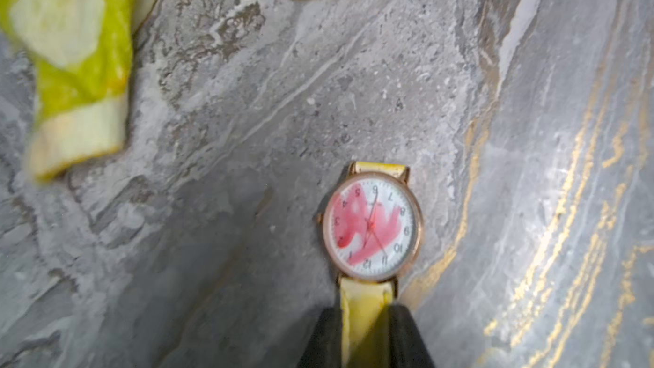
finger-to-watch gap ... 3 centimetres.
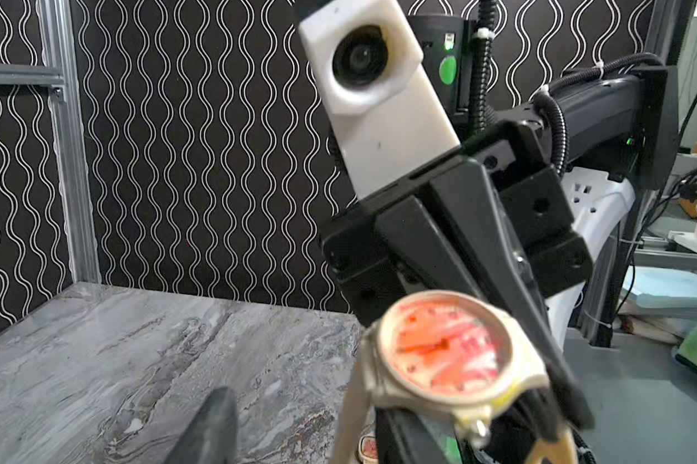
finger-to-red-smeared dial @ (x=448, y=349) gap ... 4 centimetres.
